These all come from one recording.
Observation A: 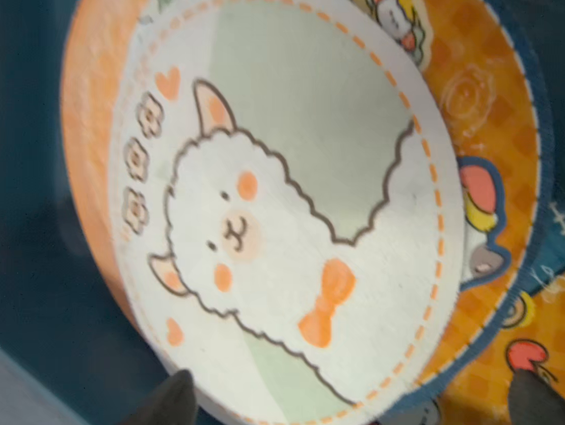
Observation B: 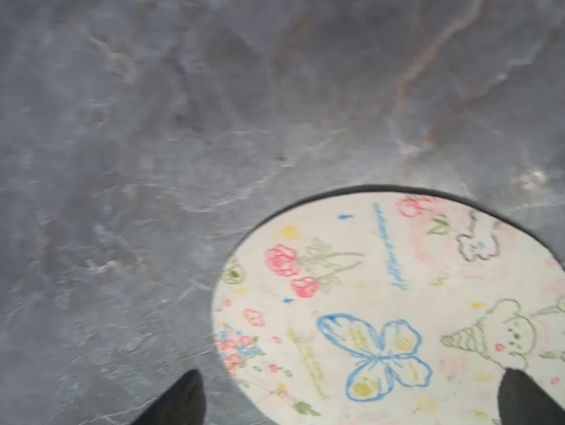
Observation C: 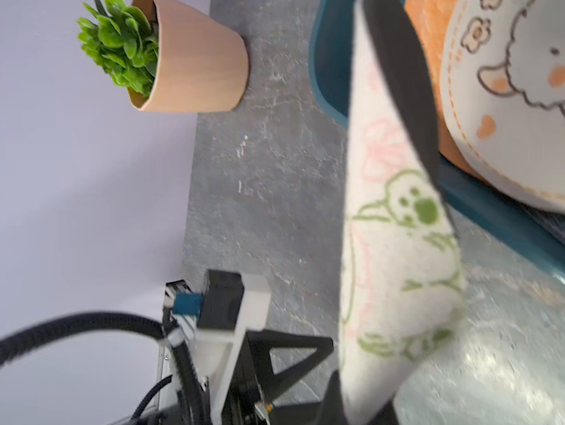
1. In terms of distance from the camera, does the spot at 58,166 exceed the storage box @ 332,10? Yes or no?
Yes
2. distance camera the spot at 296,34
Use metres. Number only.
0.393
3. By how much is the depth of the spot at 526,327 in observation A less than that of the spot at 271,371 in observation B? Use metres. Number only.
0.070
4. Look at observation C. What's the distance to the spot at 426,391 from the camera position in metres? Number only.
0.290
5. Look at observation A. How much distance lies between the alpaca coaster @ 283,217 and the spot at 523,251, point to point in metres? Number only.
0.084
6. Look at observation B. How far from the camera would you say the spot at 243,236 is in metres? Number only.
0.165
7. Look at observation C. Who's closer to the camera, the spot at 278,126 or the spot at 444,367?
spot at 444,367
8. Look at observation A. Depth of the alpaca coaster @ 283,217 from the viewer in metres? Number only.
0.133
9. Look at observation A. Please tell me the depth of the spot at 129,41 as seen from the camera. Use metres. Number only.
0.179
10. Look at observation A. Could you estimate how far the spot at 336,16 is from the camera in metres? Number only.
0.109
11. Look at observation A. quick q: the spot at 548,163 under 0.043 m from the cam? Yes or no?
No
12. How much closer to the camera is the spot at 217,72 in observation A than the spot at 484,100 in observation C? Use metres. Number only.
0.058
